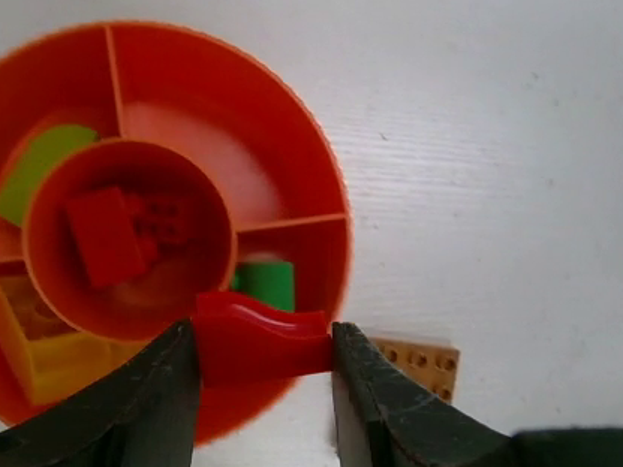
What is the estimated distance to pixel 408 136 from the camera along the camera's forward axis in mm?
317

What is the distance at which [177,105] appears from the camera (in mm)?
264

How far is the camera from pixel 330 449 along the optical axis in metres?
0.303

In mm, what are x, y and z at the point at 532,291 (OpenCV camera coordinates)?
(123, 32, 330)

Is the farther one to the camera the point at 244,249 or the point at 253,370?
the point at 244,249

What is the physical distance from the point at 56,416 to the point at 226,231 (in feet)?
0.350

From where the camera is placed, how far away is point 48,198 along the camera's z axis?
0.575 feet

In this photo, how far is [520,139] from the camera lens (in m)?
0.330

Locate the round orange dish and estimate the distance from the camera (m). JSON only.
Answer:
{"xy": [283, 142], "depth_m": 0.245}

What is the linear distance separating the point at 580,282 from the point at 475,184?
84 millimetres

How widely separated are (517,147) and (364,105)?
9.0cm

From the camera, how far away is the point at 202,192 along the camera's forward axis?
19.9 cm

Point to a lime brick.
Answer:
(36, 166)

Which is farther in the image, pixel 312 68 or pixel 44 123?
pixel 312 68

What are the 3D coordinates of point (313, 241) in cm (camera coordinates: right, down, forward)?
(0.1, 0.3, 22.8)

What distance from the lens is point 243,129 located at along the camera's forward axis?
26.7cm

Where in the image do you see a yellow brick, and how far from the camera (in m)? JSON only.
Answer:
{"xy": [29, 328], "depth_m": 0.207}

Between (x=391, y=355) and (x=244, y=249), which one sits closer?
(x=244, y=249)

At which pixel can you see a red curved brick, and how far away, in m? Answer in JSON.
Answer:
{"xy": [261, 336], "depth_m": 0.136}

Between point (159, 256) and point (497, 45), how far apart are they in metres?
0.224

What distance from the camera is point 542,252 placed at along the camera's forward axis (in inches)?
13.06

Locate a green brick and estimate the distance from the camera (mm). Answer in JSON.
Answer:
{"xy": [265, 282], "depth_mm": 225}
